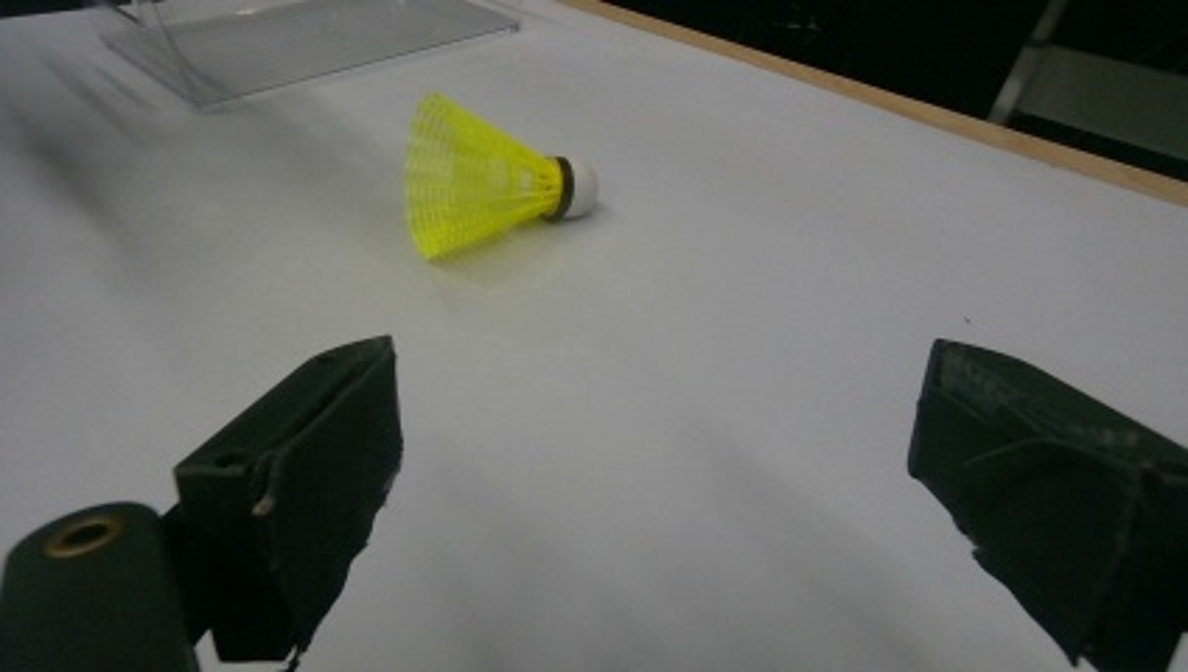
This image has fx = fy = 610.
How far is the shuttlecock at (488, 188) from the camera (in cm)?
25.3
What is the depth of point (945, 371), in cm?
8.3
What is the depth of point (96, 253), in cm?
24.7
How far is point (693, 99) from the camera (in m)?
0.39
